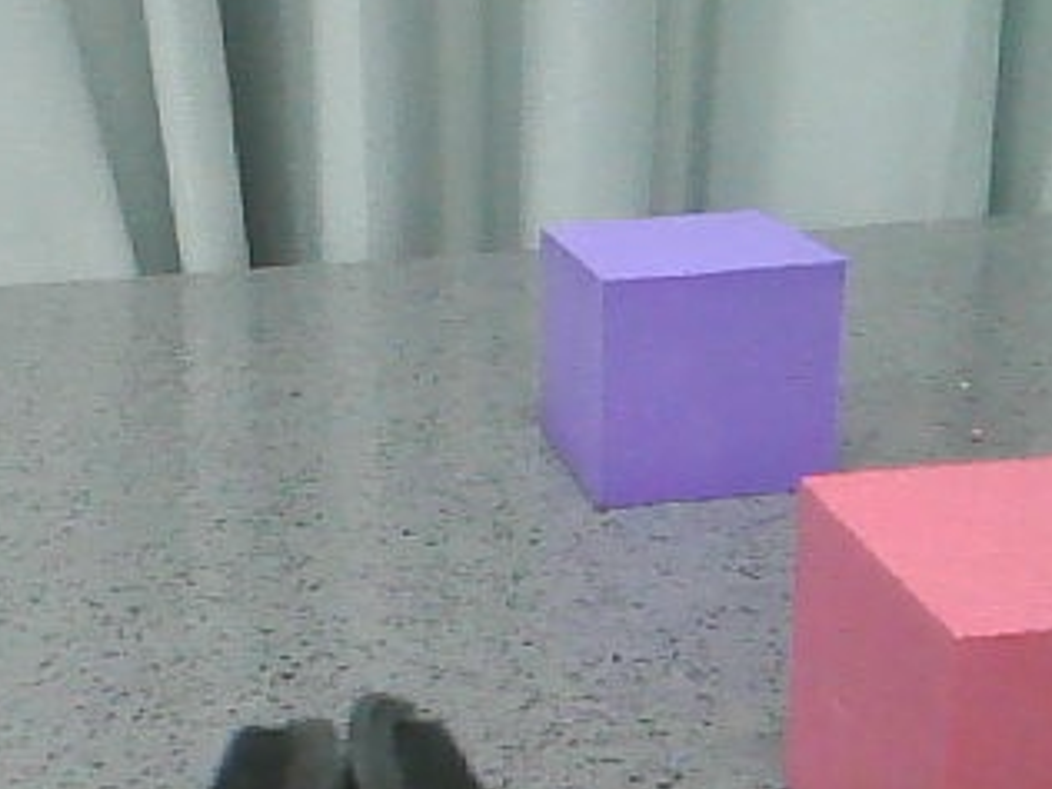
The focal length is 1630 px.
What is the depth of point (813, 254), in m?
0.40
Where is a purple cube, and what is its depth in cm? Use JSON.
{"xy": [690, 327], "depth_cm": 39.5}
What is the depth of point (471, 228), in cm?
69.1
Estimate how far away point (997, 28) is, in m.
0.65
